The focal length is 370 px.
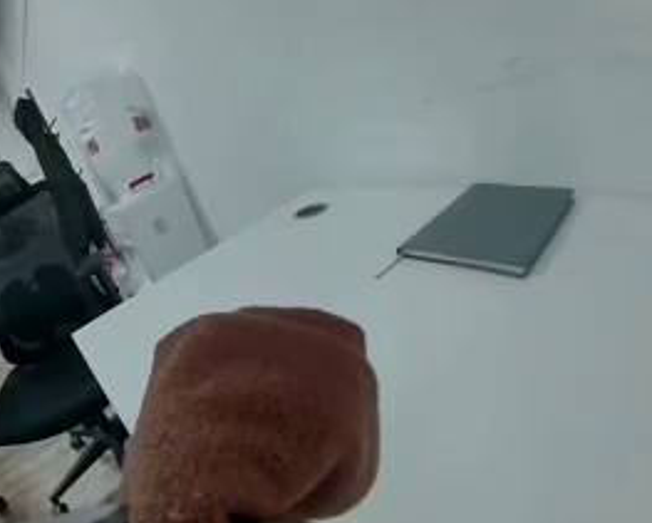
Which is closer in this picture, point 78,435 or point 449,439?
point 449,439

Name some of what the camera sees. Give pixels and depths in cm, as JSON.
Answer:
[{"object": "rust-red fabric cloth", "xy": [239, 420], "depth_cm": 9.5}]

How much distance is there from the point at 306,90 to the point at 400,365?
2.227 feet

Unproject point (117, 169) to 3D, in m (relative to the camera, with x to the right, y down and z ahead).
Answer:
(-0.783, -0.394, 1.323)

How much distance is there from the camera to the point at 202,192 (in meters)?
1.39

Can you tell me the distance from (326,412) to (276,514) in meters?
0.03

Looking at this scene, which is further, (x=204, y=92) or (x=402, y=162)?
(x=204, y=92)

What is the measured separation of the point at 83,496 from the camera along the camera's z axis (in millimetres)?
1035

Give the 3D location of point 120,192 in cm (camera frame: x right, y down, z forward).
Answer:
(-80.4, -31.3, 137.4)

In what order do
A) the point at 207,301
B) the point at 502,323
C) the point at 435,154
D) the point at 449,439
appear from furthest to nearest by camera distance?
the point at 435,154 → the point at 207,301 → the point at 502,323 → the point at 449,439

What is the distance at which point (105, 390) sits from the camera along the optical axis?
14.69 inches

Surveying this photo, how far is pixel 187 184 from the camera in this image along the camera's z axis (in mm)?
1448

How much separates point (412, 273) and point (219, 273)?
313 mm

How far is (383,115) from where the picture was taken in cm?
73.9

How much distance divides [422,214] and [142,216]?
1113 mm

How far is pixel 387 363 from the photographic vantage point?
0.35m

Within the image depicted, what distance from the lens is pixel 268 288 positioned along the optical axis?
20.74 inches

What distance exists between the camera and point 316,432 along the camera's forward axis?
0.10m
